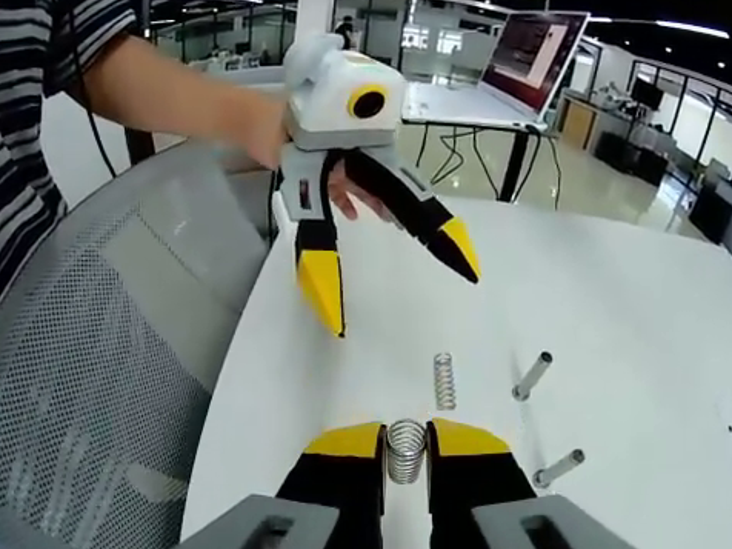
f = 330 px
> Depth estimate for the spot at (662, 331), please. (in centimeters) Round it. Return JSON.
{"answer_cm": 30}
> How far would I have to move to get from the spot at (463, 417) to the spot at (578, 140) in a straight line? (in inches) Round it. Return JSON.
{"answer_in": 201}
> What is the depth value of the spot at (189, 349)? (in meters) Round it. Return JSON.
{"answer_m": 0.27}
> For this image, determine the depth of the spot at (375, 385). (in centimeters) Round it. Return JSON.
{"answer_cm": 27}
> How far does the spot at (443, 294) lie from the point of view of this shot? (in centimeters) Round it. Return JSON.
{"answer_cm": 35}
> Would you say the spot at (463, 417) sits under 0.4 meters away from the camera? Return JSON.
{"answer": true}
